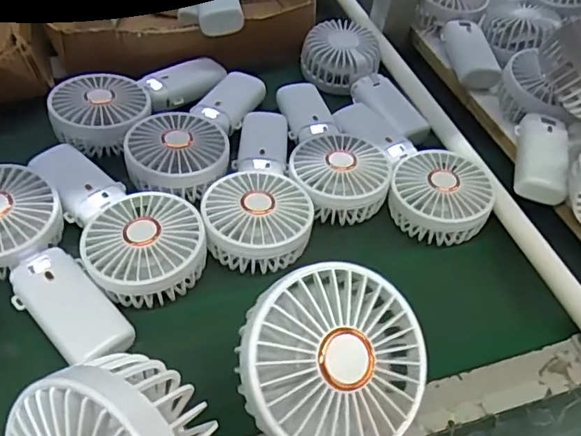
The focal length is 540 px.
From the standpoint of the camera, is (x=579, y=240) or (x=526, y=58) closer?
(x=579, y=240)

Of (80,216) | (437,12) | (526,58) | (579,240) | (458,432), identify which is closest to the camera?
(458,432)

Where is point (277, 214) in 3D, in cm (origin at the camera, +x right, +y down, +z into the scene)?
(-1.0, -0.2, 41.9)

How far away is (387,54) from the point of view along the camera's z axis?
1.988 feet

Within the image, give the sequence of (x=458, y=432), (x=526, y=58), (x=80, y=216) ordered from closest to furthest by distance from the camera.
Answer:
(x=458, y=432)
(x=80, y=216)
(x=526, y=58)

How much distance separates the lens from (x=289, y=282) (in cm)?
24.9

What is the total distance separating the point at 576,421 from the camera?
0.365 meters

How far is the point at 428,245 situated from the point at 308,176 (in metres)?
0.121

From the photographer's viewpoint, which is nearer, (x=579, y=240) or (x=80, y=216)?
(x=80, y=216)

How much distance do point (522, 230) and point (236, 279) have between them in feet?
0.803

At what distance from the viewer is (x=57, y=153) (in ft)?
1.521

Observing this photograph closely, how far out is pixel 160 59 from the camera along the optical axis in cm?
55.3

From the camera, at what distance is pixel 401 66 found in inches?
23.29

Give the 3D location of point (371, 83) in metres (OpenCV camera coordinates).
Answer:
(0.085, -0.141, 0.568)

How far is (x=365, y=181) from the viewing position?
1.487 feet

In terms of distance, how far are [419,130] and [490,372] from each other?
0.836ft

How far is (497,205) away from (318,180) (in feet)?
0.527

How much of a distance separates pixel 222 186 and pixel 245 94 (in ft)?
0.452

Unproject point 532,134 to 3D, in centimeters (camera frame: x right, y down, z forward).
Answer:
(22.2, -7.7, 49.5)

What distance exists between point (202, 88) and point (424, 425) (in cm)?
37.0

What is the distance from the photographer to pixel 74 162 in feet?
1.490

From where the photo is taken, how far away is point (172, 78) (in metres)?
0.534

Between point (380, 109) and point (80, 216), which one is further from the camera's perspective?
point (380, 109)
